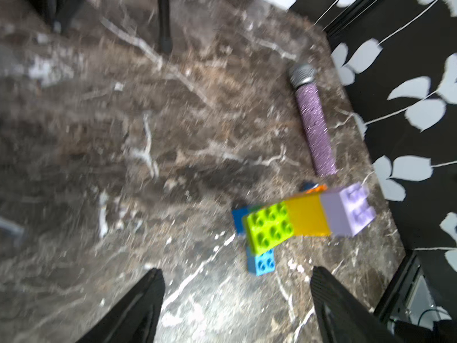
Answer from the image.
In image coordinates, the gripper lies on the following side of the glittery pink microphone: left.
Pushing the green toy block seen at (288,220) to the glittery pink microphone moves it, in depth from the camera, farther
For the green toy block seen at (288,220) versus the glittery pink microphone in the camera frame, the vertical direction is down.
